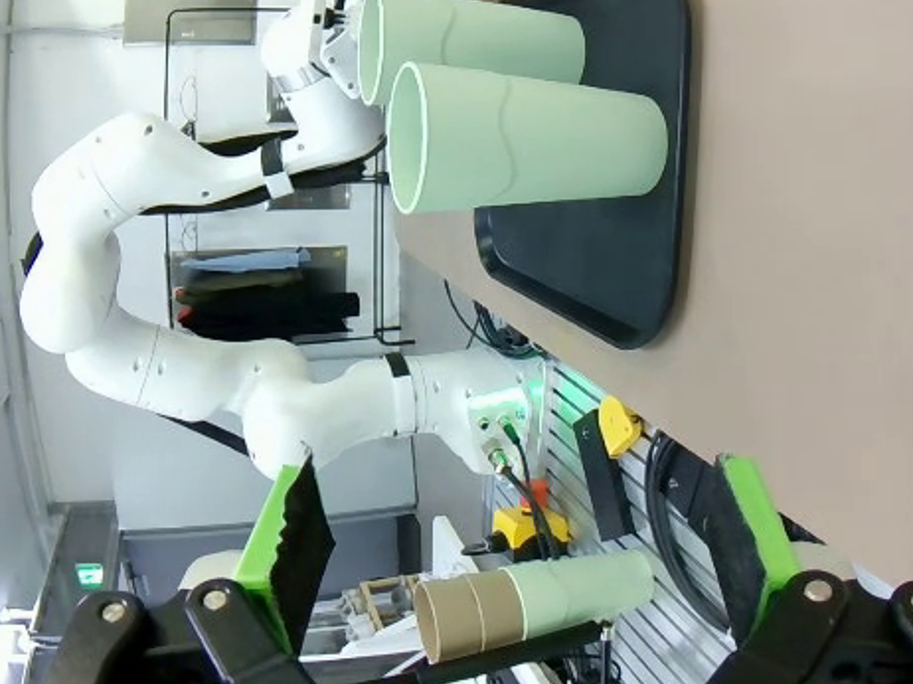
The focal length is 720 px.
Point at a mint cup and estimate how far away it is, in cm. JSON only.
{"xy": [479, 139], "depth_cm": 37.4}
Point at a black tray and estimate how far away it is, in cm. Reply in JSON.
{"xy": [597, 259], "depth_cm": 52.0}
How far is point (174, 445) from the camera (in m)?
3.968
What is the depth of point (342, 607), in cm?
356.1
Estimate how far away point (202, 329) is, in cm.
380.4
